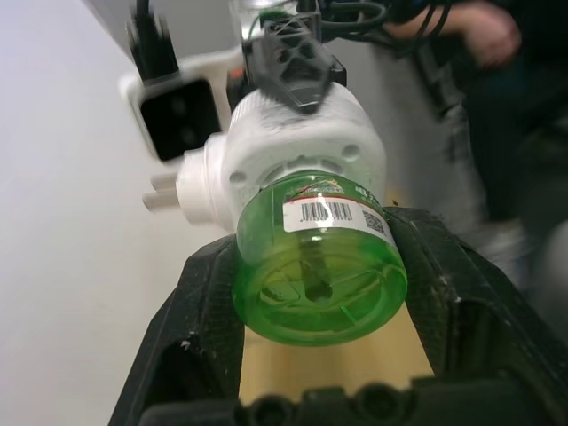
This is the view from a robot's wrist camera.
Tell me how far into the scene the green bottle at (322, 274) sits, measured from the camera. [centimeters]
8.0
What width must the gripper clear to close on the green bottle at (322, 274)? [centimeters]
3.8
